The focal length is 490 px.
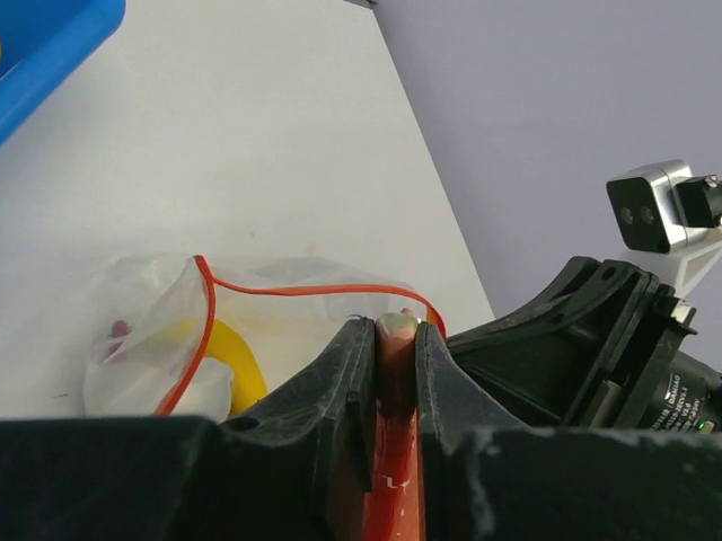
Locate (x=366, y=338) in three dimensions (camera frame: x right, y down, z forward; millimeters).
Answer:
(2, 17, 124)

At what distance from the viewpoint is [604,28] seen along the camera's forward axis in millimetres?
634

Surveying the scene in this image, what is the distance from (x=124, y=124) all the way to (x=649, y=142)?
0.627 meters

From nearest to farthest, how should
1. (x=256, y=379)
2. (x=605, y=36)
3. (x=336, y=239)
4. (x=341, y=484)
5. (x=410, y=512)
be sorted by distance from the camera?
(x=341, y=484) → (x=410, y=512) → (x=256, y=379) → (x=336, y=239) → (x=605, y=36)

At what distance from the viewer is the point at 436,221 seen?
0.750 m

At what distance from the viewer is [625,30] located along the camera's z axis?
0.620 m

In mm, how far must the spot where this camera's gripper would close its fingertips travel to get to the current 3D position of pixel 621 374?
120

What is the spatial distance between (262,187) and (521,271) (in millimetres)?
459

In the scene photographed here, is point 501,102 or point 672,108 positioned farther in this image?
point 501,102

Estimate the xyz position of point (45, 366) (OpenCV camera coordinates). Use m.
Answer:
(-0.205, 0.063, 0.341)

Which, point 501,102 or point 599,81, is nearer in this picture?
point 599,81

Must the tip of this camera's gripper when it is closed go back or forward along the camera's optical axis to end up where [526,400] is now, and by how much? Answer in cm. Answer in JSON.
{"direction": "forward", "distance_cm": 6.1}

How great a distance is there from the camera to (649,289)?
0.198m

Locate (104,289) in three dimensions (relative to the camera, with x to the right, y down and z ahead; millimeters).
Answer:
(-188, 14, 381)

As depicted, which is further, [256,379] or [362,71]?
[362,71]

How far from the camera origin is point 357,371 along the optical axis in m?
0.102

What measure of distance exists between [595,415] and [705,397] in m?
0.056

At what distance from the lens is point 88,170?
0.400m

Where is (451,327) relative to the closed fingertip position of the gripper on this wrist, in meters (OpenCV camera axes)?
(0.120, 0.064, 0.545)

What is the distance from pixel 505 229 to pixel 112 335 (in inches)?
23.44

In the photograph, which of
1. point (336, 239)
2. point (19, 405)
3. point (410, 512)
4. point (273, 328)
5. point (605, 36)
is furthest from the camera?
point (605, 36)

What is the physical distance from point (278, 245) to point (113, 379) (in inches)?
8.16

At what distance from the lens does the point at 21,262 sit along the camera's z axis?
350mm

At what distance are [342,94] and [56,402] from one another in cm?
49.6

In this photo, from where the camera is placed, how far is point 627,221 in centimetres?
23.7

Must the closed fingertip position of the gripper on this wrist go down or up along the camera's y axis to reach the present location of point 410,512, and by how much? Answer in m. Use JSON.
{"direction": "down", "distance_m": 0.055}

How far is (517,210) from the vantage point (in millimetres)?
765
